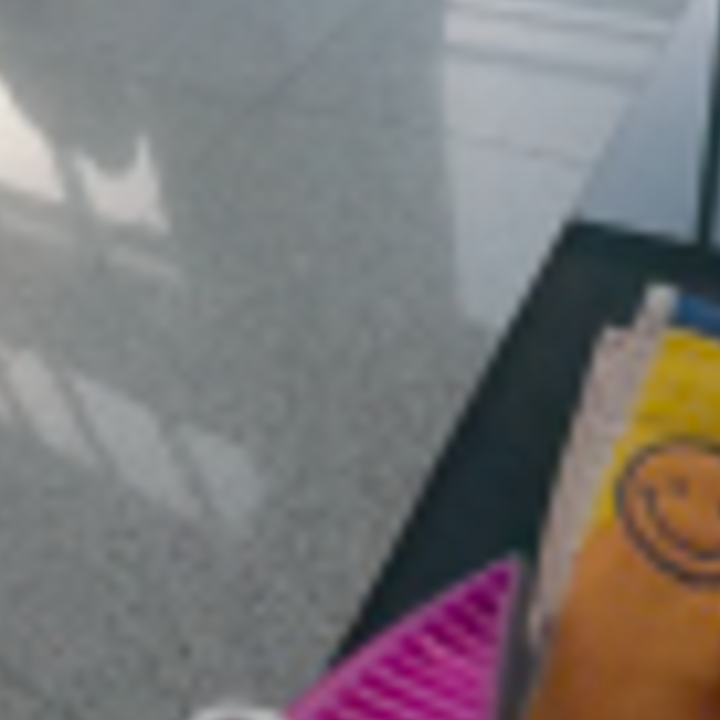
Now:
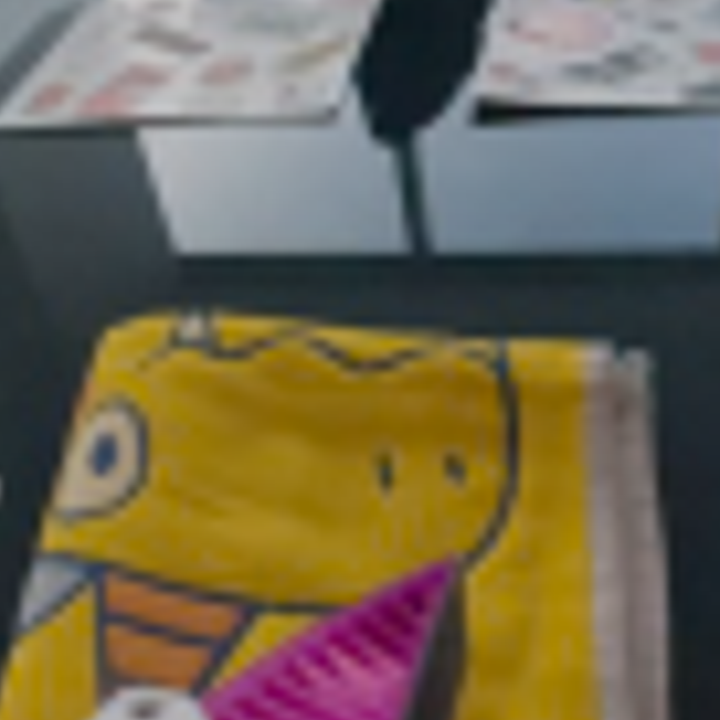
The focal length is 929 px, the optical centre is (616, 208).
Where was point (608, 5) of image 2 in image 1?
out of view
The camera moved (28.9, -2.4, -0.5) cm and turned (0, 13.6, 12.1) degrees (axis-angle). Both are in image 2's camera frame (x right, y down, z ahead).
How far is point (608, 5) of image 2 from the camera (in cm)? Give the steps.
In image 1: out of view, so can't triangulate
Depth ~ 51.5 cm
